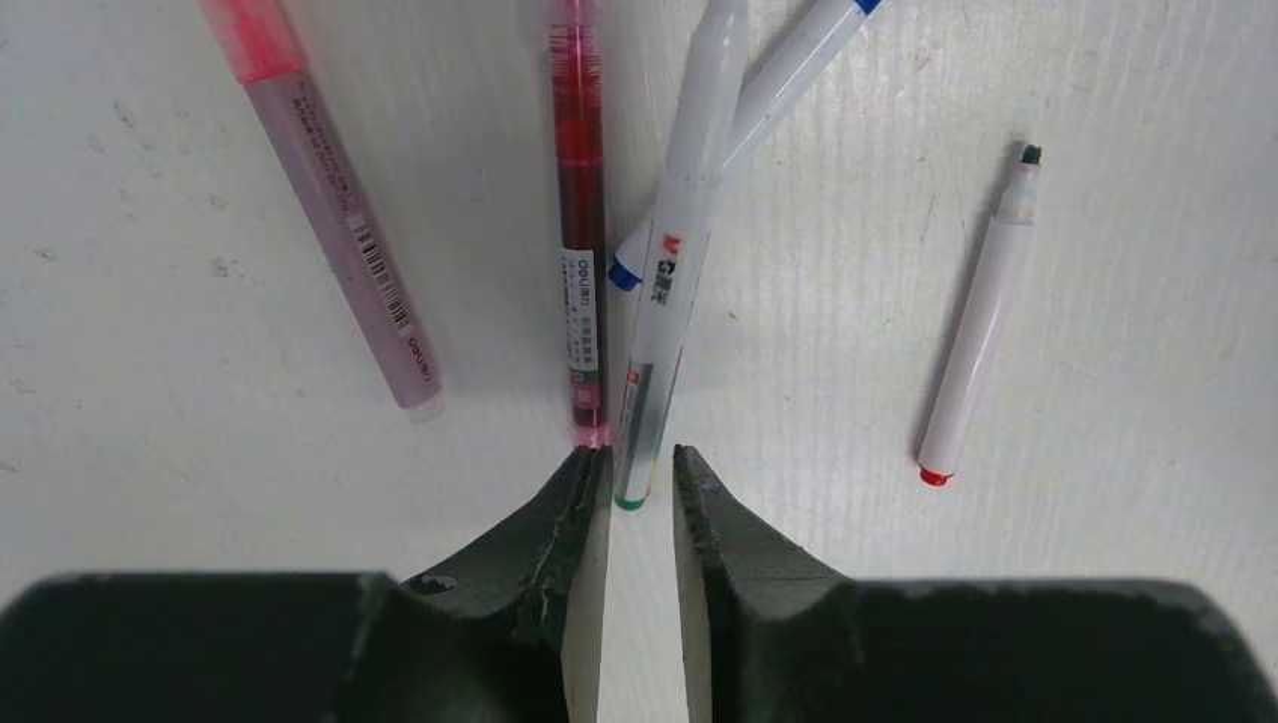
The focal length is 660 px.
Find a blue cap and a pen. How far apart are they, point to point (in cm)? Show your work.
Blue cap: pixel (623, 279), depth ≈ 14.6 cm
Pen: pixel (278, 74), depth ≈ 12.4 cm
Offset in the image plane ≈ 7.5 cm
Depth offset = 14.6 - 12.4 = 2.2 cm
Distance = sqrt(offset in the image plane^2 + depth offset^2) = sqrt(7.5^2 + 2.2^2) = 7.8 cm
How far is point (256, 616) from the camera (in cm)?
3.2
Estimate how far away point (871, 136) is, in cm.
13.8
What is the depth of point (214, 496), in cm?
18.4
